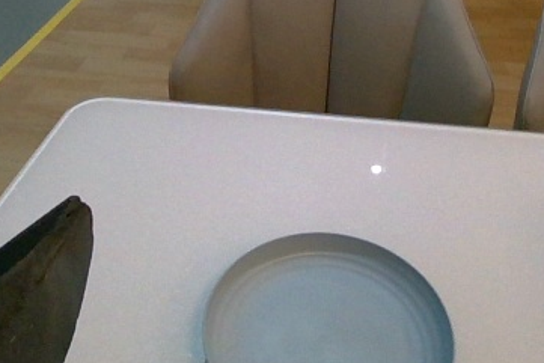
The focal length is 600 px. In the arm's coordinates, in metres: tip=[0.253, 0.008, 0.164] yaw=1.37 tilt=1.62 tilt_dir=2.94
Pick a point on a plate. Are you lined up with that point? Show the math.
Plate: pixel (330, 347)
Where the gripper would land if lowered vertically: below the picture
Offset right in the picture ~ 0.042 m
Offset up in the picture ~ 0.255 m
Picture right, in the arm's axes = (cos(yaw), sin(yaw)) = (cos(1.37), sin(1.37)) = (0.199, 0.980)
Picture up, in the arm's axes = (-sin(yaw), cos(yaw)) = (-0.980, 0.199)
Move = offset right * picture right + offset up * picture up = 0.042 * (0.199, 0.980) + 0.255 * (-0.980, 0.199) = (-0.242, 0.092) m
Goal = tip + move = (0.253, 0.008) + (-0.242, 0.092) = (0.011, 0.100) m
Distance to move = sqrt((-0.242)**2 + 0.092**2) = 0.259 m
Lined up (within 0.02 m)? 0.259 >= 0.02, so no
